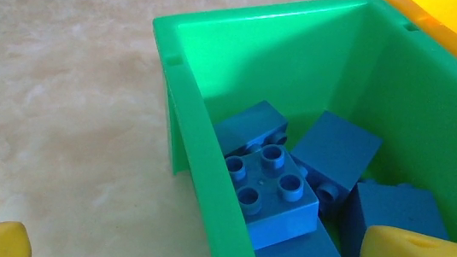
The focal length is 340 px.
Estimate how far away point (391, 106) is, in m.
0.165
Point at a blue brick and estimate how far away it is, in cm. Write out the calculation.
Location: (336, 150)
Endpoints: (299, 142), (357, 180)
Size in the image = √((357 - 299)² + (180 - 142)²) = 69 px
Real size ≈ 3.1 cm
Depth = focal length · real size / size in the image = 340 · 3.1 / 69 = 15.3 cm
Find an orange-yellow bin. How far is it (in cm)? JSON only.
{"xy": [439, 8], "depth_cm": 18.3}
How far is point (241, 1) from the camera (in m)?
0.328
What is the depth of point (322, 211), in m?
0.162
